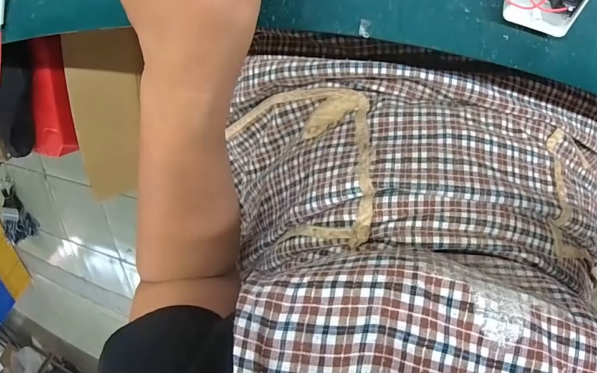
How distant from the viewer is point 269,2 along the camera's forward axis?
213 millimetres

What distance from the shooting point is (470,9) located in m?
0.181

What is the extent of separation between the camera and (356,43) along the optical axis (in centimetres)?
29.1

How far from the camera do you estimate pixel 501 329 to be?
0.141 meters

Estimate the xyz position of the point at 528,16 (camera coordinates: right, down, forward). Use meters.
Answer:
(0.114, -0.094, 0.161)

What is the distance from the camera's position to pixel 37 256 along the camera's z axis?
2.199m

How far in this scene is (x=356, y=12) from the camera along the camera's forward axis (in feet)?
0.664

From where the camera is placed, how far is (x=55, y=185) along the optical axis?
5.468ft

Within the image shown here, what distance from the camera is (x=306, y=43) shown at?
1.012 feet

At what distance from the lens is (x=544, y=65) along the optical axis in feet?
0.589
